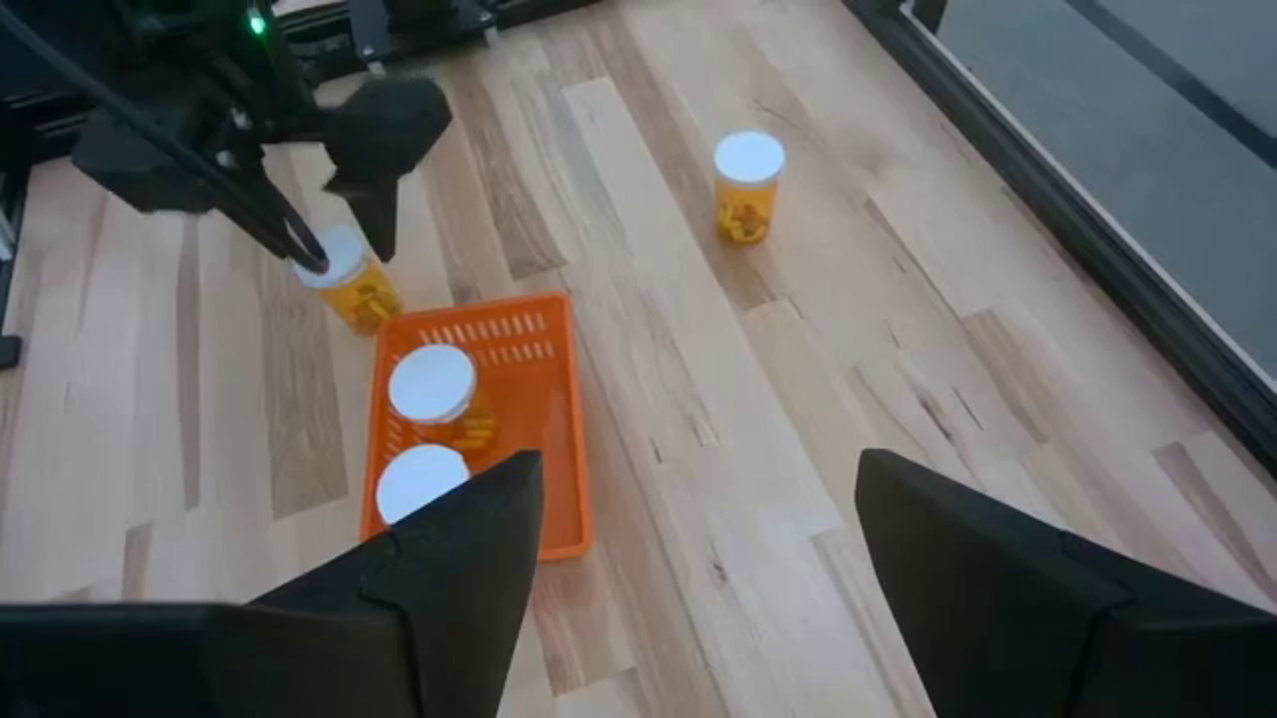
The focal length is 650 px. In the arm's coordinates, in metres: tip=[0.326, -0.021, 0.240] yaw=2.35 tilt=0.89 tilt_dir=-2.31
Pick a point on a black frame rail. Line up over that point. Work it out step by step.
Black frame rail: at (1218, 371)
Where the gripper would land: (693, 650)
Gap right in the image ≈ 0.305 m
Gap up in the image ≈ 0.141 m
Image right, in the arm's axes = (cos(yaw), sin(yaw)) = (cos(2.35), sin(2.35)) = (-0.703, 0.711)
Image up, in the arm's axes = (-sin(yaw), cos(yaw)) = (-0.711, -0.703)
Move = gap right × image right + gap up × image up = 0.305 × (-0.703, 0.711) + 0.141 × (-0.711, -0.703) = (-0.315, 0.118) m
Goal = tip + move = (0.326, -0.021) + (-0.315, 0.118) = (0.011, 0.097) m
Length of the move = √((-0.315)² + 0.118²) = 0.336 m
Already lined up (within 0.02 m)? 0.336 ≥ 0.02, so no
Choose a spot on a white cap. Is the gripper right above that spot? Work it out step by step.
White cap: at (427, 471)
Where the gripper would land: (693, 650)
Gap right in the image ≈ -0.126 m
Gap up in the image ≈ 0.074 m
Image right, in the arm's axes = (cos(yaw), sin(yaw)) = (cos(2.35), sin(2.35)) = (-0.703, 0.711)
Image up, in the arm's axes = (-sin(yaw), cos(yaw)) = (-0.711, -0.703)
Move = gap right × image right + gap up × image up = -0.126 × (-0.703, 0.711) + 0.074 × (-0.711, -0.703) = (0.036, -0.142) m
Goal = tip + move = (0.326, -0.021) + (0.036, -0.142) = (0.362, -0.163) m
Length of the move = √(0.036² + (-0.142)²) = 0.146 m
Lined up (within 0.02 m)? 0.146 ≥ 0.02, so no
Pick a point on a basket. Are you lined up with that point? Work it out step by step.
Basket: at (511, 332)
Where the gripper would land: (693, 650)
Gap right in the image ≈ -0.103 m
Gap up in the image ≈ 0.175 m
Image right, in the arm's axes = (cos(yaw), sin(yaw)) = (cos(2.35), sin(2.35)) = (-0.703, 0.711)
Image up, in the arm's axes = (-sin(yaw), cos(yaw)) = (-0.711, -0.703)
Move = gap right × image right + gap up × image up = -0.103 × (-0.703, 0.711) + 0.175 × (-0.711, -0.703) = (-0.052, -0.196) m
Goal = tip + move = (0.326, -0.021) + (-0.052, -0.196) = (0.274, -0.217) m
Length of the move = √((-0.052)² + (-0.196)²) = 0.203 m
Lined up (within 0.02 m)? 0.203 ≥ 0.02, so no
